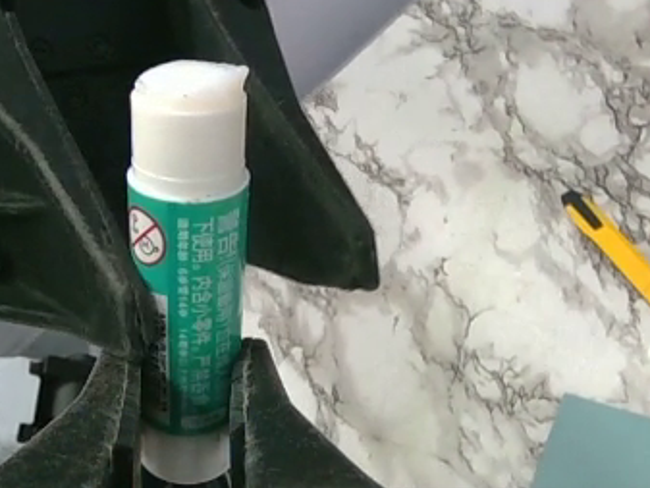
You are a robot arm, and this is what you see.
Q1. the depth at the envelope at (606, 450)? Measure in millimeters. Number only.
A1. 409

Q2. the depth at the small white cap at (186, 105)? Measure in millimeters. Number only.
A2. 107

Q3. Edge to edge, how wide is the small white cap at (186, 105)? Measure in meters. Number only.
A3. 0.017

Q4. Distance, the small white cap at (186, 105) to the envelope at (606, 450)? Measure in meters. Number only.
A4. 0.390

